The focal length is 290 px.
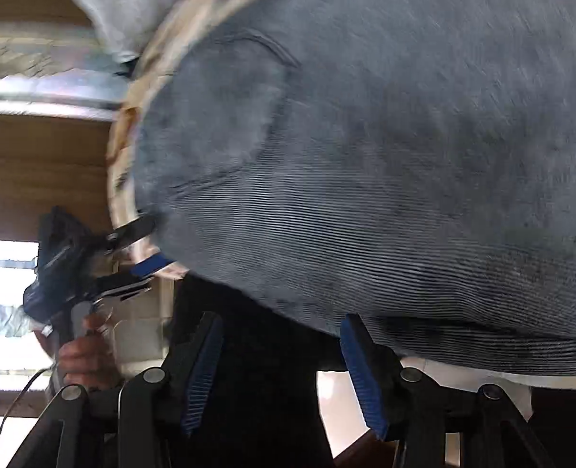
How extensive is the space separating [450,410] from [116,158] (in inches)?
27.82

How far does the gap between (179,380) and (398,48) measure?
0.155 metres

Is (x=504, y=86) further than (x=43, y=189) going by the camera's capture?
No

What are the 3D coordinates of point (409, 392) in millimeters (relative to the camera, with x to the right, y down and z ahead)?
(32, 40, 63)

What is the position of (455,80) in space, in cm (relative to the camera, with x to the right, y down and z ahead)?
(6.9, -6.3, 9.3)

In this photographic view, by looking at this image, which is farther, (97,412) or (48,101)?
(48,101)

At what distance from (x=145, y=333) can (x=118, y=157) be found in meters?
0.863

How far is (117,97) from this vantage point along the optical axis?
0.792m

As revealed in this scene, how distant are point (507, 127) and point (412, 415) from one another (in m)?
0.100

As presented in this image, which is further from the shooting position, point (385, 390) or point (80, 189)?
point (80, 189)

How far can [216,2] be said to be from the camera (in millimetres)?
307

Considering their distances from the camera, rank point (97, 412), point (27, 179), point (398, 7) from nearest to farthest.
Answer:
point (97, 412) < point (398, 7) < point (27, 179)

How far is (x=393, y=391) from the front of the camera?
0.066 meters

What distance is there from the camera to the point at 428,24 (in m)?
0.096

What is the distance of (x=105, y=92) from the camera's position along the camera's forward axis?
0.765m

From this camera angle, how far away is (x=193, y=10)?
1.185ft

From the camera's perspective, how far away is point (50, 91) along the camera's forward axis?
634mm

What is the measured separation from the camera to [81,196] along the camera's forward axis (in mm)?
764

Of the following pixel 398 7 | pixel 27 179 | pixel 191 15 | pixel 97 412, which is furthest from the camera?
pixel 27 179

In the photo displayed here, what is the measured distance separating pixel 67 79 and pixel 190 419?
3.586 feet

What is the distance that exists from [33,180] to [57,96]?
29.2 centimetres

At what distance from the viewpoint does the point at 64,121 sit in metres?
0.688

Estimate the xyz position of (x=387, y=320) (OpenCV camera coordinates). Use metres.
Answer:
(0.045, 0.038, 0.121)
